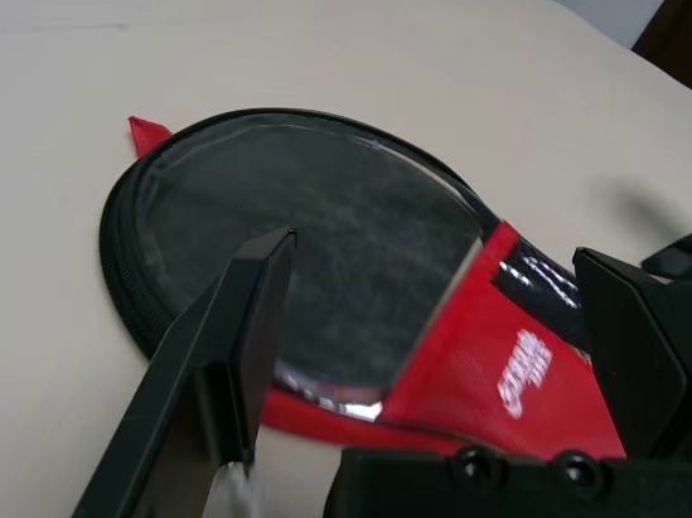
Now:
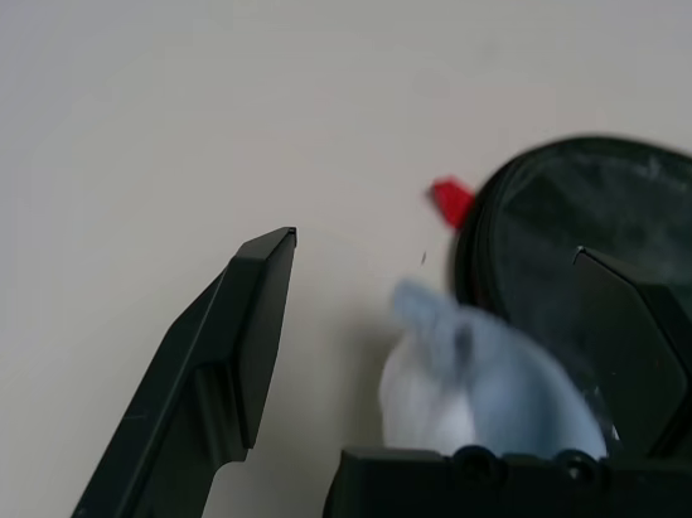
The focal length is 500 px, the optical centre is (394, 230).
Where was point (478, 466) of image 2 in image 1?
on the gripper
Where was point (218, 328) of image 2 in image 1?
on the gripper
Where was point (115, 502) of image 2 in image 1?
on the gripper
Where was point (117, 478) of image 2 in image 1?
on the gripper
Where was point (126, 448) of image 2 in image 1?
on the gripper
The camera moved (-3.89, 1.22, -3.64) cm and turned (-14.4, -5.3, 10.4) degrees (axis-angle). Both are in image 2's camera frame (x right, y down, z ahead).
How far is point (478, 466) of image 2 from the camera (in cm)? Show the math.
Match in image 1: it moves with the camera, so can't triangulate
Depth by eye ≈ 6.0 cm
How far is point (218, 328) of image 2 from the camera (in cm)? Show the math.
Match in image 1: it moves with the camera, so can't triangulate
Depth by eye ≈ 8.3 cm
